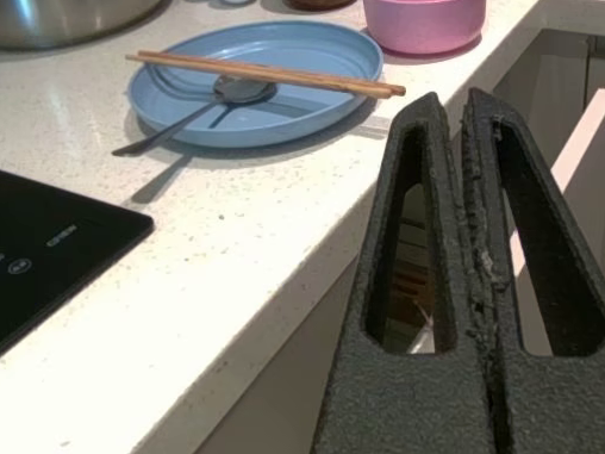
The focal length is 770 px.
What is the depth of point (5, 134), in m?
0.604
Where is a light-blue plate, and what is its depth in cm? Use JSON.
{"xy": [311, 47], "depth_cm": 70.1}
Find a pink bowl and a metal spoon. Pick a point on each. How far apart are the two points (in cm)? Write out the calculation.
Pink bowl: at (438, 23), depth: about 66.9 cm
Metal spoon: at (237, 91), depth: about 61.5 cm
Difference in the image plane: about 17.8 cm
Depth difference = 66.9 - 61.5 = 5.4 cm
Total distance = sqrt(difference in the image plane^2 + depth difference^2) = sqrt(17.8^2 + 5.4^2) = 18.6 cm
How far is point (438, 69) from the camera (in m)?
0.662
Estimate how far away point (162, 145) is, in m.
0.575
